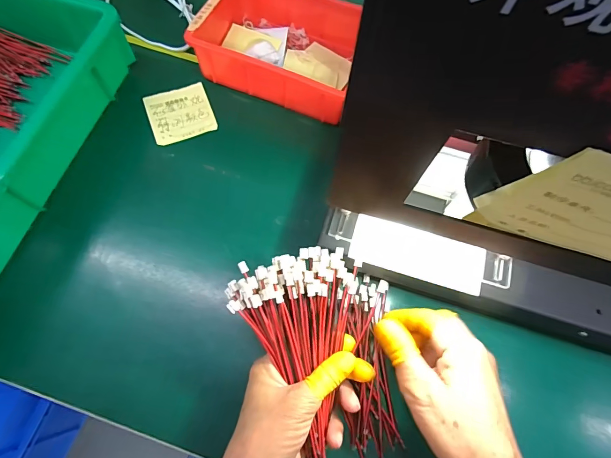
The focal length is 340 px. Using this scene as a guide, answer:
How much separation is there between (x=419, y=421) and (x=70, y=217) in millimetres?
388

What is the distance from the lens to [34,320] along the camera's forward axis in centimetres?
34.7

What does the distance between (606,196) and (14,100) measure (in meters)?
0.56

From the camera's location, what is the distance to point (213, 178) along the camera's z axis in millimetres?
388

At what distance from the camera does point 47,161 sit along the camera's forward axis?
13.78 inches

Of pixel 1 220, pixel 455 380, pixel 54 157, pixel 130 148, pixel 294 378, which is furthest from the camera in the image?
pixel 130 148

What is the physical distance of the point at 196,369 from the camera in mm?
314

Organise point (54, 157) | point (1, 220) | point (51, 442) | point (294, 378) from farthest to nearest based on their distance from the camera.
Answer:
point (51, 442)
point (54, 157)
point (1, 220)
point (294, 378)

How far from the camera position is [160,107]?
418 mm

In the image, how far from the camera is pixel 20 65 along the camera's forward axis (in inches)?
16.88

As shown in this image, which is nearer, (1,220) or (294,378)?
(294,378)

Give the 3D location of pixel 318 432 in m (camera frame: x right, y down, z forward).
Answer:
(0.010, 0.151, 0.254)

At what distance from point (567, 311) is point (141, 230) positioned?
40.6 centimetres

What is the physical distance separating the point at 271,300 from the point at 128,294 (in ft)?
0.55

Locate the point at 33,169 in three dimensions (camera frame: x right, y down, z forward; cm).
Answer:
(-26.3, -5.7, 33.1)

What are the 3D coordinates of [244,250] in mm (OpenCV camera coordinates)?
(-64, 23, 362)

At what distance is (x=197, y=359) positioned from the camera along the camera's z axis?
1.044 ft

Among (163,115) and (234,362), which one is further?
(163,115)

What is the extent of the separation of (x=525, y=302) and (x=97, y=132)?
479mm

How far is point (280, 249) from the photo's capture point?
1.181 ft

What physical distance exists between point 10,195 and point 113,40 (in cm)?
19.6

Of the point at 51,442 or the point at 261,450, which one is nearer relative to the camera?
the point at 261,450

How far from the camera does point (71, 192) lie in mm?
381
